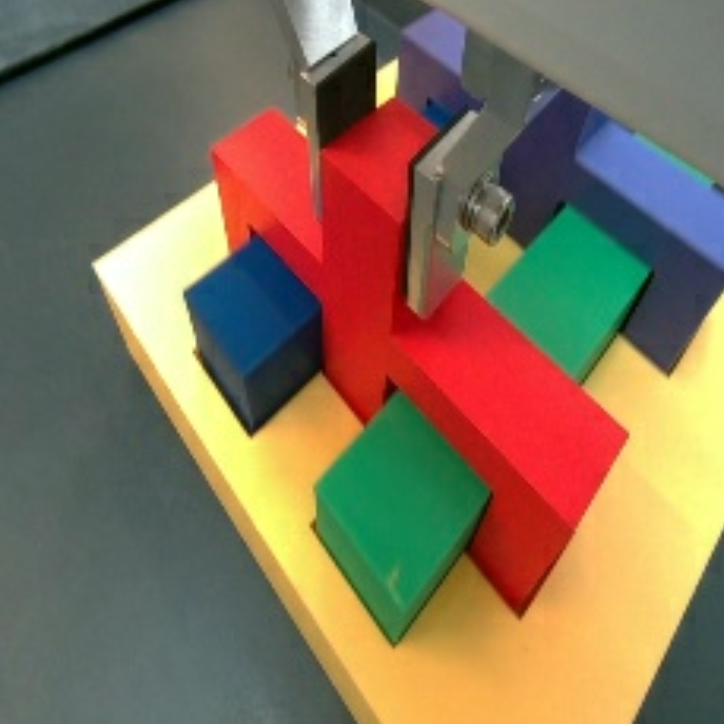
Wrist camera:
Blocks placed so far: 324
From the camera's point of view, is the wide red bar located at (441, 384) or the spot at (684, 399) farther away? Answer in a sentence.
In this photo, of the spot at (684, 399) and the wide red bar located at (441, 384), the more distant one is the spot at (684, 399).

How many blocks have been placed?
324 blocks

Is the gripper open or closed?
Closed on the red piece

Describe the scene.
A gripper's two metal jaws hold the upright part of a red piece on a yellow board. Blue, green and purple blocks are set around it on the board. The board rests on a dark grey surface.

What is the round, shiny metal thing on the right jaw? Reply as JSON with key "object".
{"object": "bolt head"}

